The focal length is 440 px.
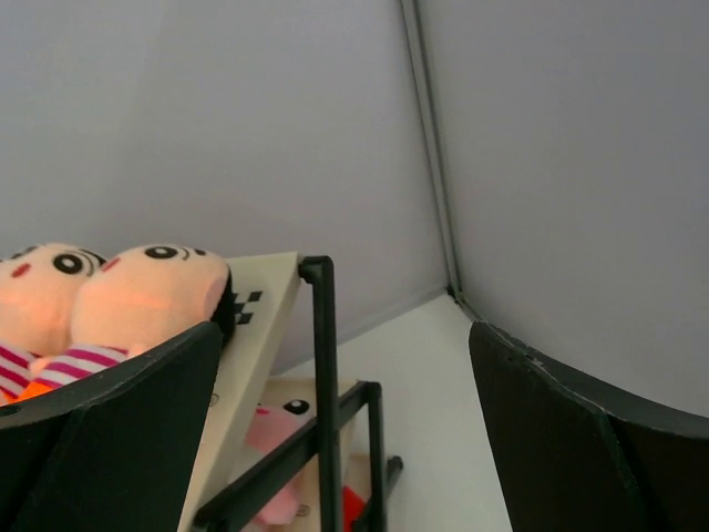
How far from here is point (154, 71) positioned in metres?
0.537

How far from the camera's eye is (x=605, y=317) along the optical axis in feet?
1.660

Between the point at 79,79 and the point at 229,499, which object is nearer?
the point at 229,499

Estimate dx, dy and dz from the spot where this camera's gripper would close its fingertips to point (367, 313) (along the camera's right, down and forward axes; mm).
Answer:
(30, 68, 738)

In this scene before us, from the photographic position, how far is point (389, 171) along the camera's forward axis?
0.737 metres

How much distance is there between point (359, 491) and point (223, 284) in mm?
426

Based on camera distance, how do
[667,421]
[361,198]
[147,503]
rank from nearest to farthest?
[667,421], [147,503], [361,198]

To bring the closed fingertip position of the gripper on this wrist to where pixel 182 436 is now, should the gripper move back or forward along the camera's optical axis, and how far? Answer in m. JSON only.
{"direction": "back", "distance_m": 0.034}

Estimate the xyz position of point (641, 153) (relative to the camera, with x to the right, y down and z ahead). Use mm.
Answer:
(247, -100, 368)

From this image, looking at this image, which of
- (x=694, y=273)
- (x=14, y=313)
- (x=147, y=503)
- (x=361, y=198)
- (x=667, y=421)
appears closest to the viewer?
(x=667, y=421)

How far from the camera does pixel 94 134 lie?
0.548 m

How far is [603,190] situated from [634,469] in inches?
16.94

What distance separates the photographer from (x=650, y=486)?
0.060 m

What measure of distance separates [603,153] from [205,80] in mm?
478

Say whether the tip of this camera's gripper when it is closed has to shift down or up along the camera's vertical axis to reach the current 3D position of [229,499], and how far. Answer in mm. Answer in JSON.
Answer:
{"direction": "down", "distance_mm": 115}

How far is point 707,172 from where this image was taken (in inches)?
12.71

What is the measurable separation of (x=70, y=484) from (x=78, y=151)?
601 millimetres

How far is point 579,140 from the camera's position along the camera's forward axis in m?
0.429

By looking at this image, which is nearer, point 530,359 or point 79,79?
point 530,359

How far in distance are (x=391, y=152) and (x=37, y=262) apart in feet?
1.733

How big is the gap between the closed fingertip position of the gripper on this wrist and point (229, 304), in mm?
194

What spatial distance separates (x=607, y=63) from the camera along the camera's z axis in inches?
14.35

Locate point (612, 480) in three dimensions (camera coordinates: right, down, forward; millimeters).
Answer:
(41, 34, 69)

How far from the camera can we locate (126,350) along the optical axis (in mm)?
260

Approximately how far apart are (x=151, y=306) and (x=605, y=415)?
25.9 centimetres

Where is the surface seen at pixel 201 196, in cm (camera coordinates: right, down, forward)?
(-22.7, -10.8, 64.2)

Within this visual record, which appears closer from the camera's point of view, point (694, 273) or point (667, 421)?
point (667, 421)
